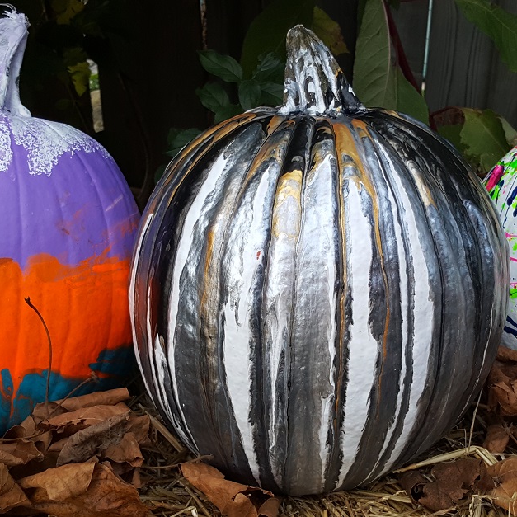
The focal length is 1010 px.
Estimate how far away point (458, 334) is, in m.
0.73
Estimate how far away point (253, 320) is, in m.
0.70
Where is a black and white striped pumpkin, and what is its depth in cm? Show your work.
Pixel: (317, 286)
Opposite edges: (289, 491), (323, 45)
Size in pixels = √((323 - 289)² + (491 - 45)²) = 447 px
Actual size ≈ 32.1 cm
Distance from the camera = focal length · actual size / size in pixels = 1010 · 32.1 / 447 = 72.5 cm
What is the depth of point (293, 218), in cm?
70.1
